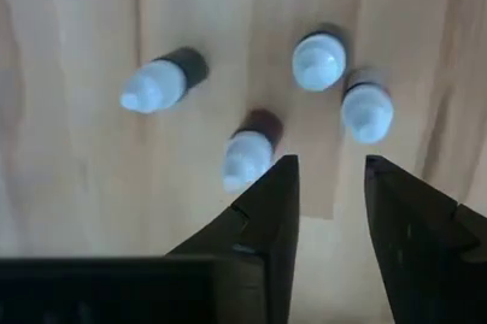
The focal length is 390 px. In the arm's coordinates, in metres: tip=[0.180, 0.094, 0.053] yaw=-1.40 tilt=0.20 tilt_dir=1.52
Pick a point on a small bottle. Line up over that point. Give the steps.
Small bottle: at (174, 74)
Where the gripper would land: (355, 108)
Gap right in the picture ≈ -0.065 m
Gap up in the picture ≈ 0.019 m
Picture right, in the arm's axes = (cos(yaw), sin(yaw)) = (cos(-1.40), sin(-1.40)) = (0.170, -0.985)
Picture up, in the arm's axes = (-sin(yaw), cos(yaw)) = (0.985, 0.170)
Move = gap right × picture right + gap up × picture up = -0.065 × (0.170, -0.985) + 0.019 × (0.985, 0.170) = (0.008, 0.067) m
Goal = tip + move = (0.180, 0.094) + (0.008, 0.067) = (0.188, 0.161) m
Distance to move = √(0.008² + 0.067²) = 0.067 m
Lined up to begin with (within 0.02 m)? 0.067 ≥ 0.02, so no
